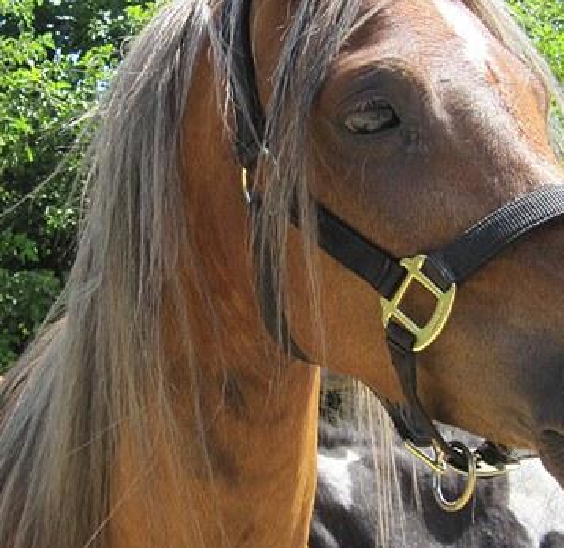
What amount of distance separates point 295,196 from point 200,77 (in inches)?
11.3

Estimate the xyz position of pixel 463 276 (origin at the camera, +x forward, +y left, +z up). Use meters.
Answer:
(1.25, -0.20, 0.00)

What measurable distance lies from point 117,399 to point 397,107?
22.5 inches

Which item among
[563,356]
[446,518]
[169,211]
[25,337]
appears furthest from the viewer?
[25,337]

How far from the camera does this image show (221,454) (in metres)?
1.55

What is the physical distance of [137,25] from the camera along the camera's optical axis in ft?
16.6

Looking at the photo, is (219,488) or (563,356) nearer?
(563,356)

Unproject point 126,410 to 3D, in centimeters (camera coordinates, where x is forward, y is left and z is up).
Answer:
(156, 21, -19)

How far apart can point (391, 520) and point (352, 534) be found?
0.58 feet

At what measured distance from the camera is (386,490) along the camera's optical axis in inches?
78.9

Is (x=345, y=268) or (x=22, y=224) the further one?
(x=22, y=224)

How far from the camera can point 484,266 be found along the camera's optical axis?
1.25 metres

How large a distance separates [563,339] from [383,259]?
0.24 meters

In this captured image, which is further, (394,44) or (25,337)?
(25,337)

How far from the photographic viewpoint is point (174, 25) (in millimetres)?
1628

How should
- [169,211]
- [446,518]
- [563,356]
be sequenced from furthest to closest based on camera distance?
[446,518] → [169,211] → [563,356]

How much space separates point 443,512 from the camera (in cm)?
282

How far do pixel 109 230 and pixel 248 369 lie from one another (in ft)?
0.88

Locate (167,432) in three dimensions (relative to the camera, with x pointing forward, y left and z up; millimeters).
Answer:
(1536, 155, -216)

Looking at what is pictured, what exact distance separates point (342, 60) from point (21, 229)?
170 inches

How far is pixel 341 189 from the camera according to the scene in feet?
4.49

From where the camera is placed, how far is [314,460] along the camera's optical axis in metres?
1.73

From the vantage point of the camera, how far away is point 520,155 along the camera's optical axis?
128 centimetres
